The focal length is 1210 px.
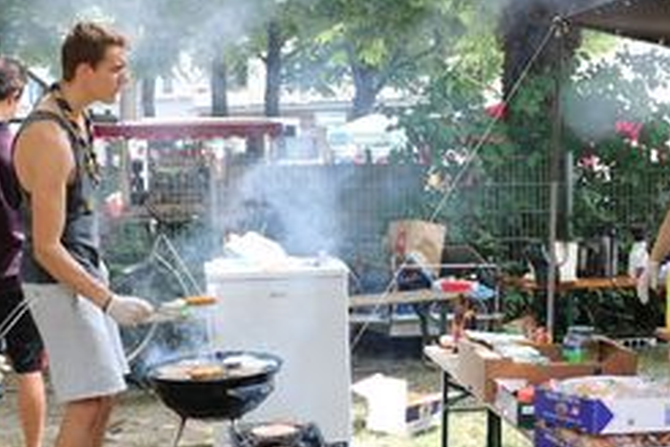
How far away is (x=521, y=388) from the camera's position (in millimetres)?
5636

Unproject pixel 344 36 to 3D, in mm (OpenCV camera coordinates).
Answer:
(155, -2481, 16622)

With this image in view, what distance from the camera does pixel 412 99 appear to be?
1240 centimetres

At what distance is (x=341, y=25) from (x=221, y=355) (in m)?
9.89

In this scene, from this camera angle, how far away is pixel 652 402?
480 centimetres

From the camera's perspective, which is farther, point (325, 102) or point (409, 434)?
point (325, 102)

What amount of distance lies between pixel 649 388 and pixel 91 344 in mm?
2460

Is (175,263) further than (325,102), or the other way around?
(325,102)

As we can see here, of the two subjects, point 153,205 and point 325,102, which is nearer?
point 153,205

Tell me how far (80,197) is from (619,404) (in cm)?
250

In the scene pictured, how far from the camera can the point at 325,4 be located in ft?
47.0

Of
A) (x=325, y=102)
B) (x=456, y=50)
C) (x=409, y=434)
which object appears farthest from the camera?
(x=325, y=102)

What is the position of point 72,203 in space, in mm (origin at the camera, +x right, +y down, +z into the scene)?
(-1118, -79, 5497)

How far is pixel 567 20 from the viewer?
6.85 meters

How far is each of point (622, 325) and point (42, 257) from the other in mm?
7045

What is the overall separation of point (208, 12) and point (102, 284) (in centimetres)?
995

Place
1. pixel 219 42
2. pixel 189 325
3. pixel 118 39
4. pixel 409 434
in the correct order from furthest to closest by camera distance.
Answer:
pixel 219 42, pixel 189 325, pixel 409 434, pixel 118 39

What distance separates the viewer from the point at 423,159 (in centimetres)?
1177

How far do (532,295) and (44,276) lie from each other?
6081 millimetres

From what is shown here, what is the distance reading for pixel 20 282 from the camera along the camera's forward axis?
20.0 ft

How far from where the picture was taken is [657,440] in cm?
486

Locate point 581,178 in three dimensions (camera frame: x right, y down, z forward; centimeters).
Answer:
(243, -45, 1187)

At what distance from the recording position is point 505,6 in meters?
12.3
